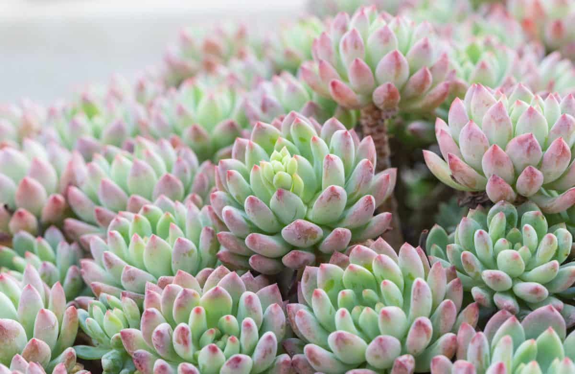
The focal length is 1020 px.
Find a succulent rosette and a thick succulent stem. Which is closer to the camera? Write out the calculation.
Succulent rosette: pixel (376, 312), depth ≈ 37.3 cm
Thick succulent stem: pixel (383, 162), depth ≈ 47.2 cm
Comparison: 37.3 < 47.2
Closer: succulent rosette
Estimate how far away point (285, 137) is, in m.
0.43
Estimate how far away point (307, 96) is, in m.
0.50
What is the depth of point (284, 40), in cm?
58.9
